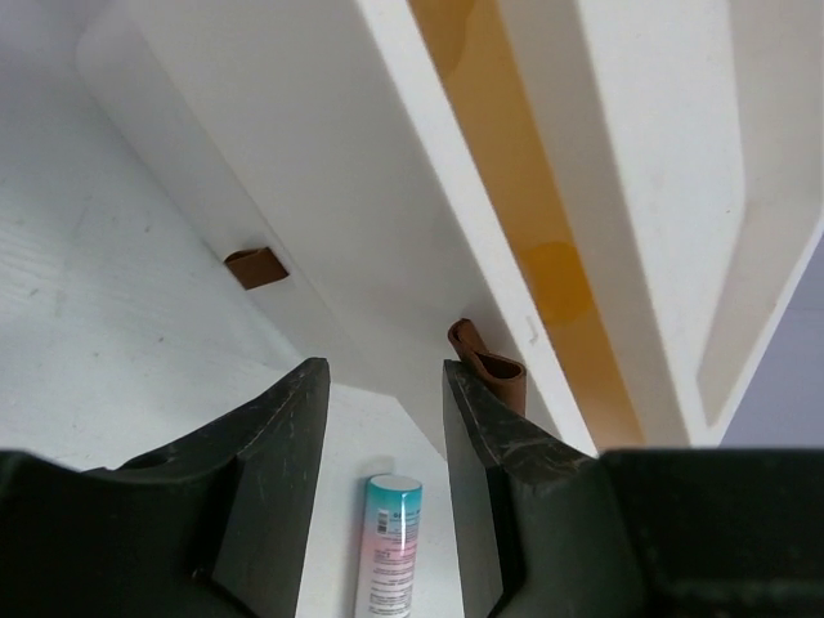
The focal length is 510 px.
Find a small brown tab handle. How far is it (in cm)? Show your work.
Location: (502, 374)
Endpoints: (453, 325), (525, 397)
Size in pixels = √((525 − 453)² + (397 − 325)²) = 102 px
Physical size ≈ 2.8 cm
Depth = focal length × physical size ÷ size in pixels = 510 × 2.8 ÷ 102 = 14.0 cm
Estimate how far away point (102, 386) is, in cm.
27.0
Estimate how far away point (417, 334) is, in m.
0.17
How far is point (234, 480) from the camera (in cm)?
6.8
